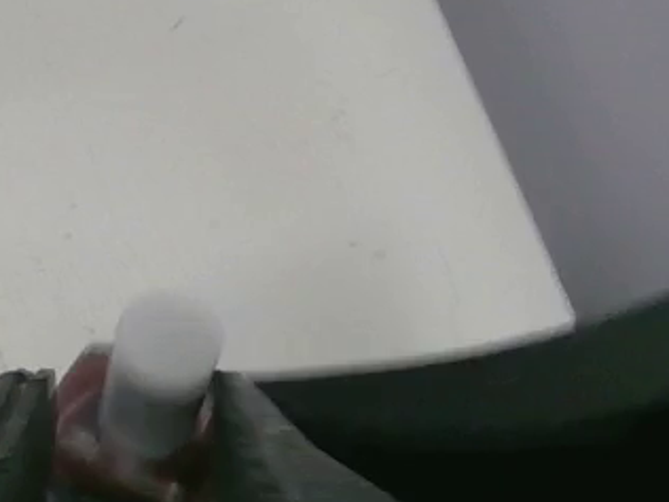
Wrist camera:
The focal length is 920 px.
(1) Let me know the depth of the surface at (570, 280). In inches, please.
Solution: Looks like 32.8 inches.
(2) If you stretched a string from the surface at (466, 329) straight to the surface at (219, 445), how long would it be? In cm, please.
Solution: It comes to 53.0 centimeters.
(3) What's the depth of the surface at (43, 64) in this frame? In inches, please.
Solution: 17.5 inches, roughly.
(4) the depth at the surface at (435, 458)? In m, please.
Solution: Roughly 0.150 meters.
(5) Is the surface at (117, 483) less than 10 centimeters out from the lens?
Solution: No.
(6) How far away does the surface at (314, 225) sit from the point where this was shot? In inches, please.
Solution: Close to 22.4 inches.
